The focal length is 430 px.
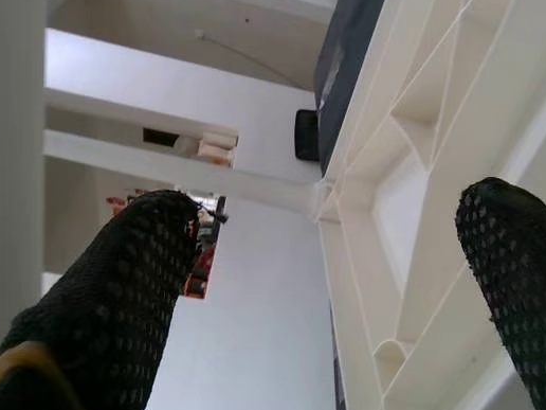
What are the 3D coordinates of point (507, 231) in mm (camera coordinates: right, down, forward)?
(44, 5, 79)

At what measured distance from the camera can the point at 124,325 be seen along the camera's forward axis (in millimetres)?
65

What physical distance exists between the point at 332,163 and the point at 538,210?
0.37m

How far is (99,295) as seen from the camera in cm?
6.3

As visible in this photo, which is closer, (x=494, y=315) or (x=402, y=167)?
(x=494, y=315)

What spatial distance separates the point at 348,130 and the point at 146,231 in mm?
363

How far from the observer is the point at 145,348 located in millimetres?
71

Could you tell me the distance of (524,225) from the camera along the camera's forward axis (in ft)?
0.25

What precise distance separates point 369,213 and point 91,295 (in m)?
0.35

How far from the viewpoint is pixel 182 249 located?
8.7 cm

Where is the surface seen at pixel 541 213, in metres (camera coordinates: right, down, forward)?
(0.049, 0.002, 0.076)

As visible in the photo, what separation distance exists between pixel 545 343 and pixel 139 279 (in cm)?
6.6

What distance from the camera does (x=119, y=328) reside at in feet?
0.21

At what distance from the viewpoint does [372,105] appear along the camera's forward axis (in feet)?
1.17

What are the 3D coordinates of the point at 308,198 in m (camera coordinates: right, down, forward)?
(0.041, -0.008, 0.491)

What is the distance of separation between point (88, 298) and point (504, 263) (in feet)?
0.23

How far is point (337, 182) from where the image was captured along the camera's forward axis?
17.30 inches

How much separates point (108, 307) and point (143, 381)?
0.054 feet

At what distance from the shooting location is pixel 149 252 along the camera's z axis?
2.95 inches
